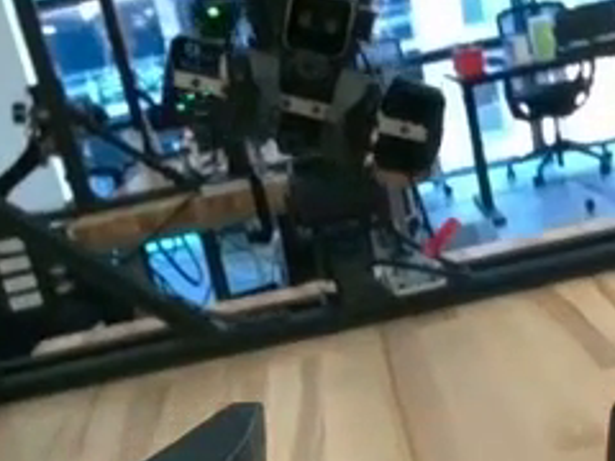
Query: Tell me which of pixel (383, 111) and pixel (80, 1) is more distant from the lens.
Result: Pixel (80, 1).
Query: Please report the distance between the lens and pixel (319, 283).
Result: Approx. 32.5 inches.
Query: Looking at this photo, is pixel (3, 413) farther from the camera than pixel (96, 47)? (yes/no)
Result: No.
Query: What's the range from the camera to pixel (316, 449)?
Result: Approx. 21.5 inches.
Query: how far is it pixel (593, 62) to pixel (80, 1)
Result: Approx. 99.6 inches.
